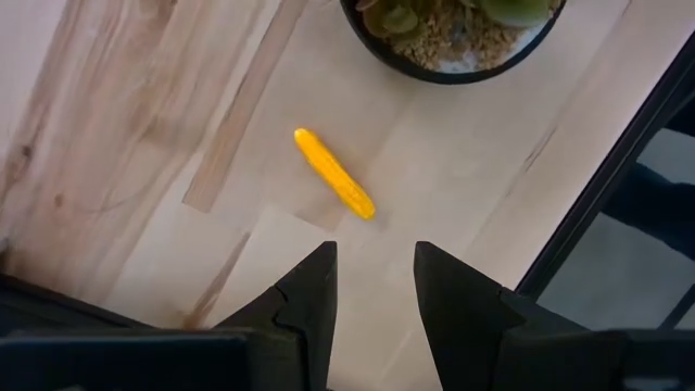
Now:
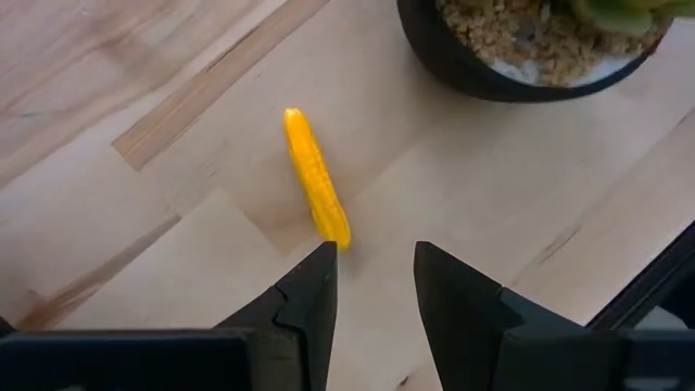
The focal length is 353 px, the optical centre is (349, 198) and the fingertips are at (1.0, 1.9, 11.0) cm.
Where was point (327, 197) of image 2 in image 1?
[348, 187]
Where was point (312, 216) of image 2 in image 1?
[342, 202]
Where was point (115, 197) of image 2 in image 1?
[200, 235]
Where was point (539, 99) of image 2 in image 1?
[481, 79]
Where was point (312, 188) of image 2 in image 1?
[335, 184]
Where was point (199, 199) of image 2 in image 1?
[257, 216]
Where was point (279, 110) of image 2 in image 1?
[290, 134]
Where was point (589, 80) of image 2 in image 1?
[514, 54]
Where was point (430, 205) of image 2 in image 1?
[425, 162]
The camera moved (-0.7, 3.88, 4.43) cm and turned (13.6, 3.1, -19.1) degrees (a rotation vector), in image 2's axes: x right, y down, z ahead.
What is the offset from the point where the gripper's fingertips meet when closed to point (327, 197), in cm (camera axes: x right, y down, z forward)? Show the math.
Match in image 1: (348, 187)
Lens distortion: small
With the camera's turn undone = (348, 187) rotated by (-13.6, -3.1, 19.1) degrees = (319, 267)
Shift in y = 267 - 197 = 70 px
Pixels from centre = 267 - 198 = 69 px
Depth = (focal length × move down - pixels from centre × move ahead) / shift = (353 × 3.88 - 69 × 4.43) / 70 = (1369.64 - 305.67) / 70 = 1063.97 / 70 = 15.2 cm
Right of the camera = (x - centre x) × depth / focal length = (327 - 349) × 15.2 / 353 = -0.9 cm
Down from the camera = (y - centre y) × depth / focal length = (197 - 198) × 15.2 / 353 = 0.0 cm
Offset = (right, down, depth) - fingertips = (-0.9, 0.0, 15.2) - (1.0, 1.9, 11.0) = (-1.9, -1.9, 4.2) cm
If I closed now, would that point be between the fingertips? no
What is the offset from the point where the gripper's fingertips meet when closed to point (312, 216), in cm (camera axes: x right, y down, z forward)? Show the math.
Match in image 1: (342, 202)
Lens distortion: small
With the camera's turn undone = (342, 202) rotated by (-13.6, -3.1, 19.1) degrees = (307, 280)
Shift in y = 280 - 216 = 64 px
Pixels from centre = 280 - 198 = 82 px
Depth = (focal length × move down - pixels from centre × move ahead) / shift = (353 × 3.88 - 82 × 4.43) / 64 = (1369.64 - 363.26) / 64 = 1006.38 / 64 = 15.7 cm
Right of the camera = (x - centre x) × depth / focal length = (312 - 349) × 15.7 / 353 = -1.6 cm
Down from the camera = (y - centre y) × depth / focal length = (216 - 198) × 15.7 / 353 = 0.8 cm
Offset = (right, down, depth) - fingertips = (-1.6, 0.8, 15.7) - (1.0, 1.9, 11.0) = (-2.6, -1.1, 4.7) cm
If I closed now, would that point be between the fingertips? no
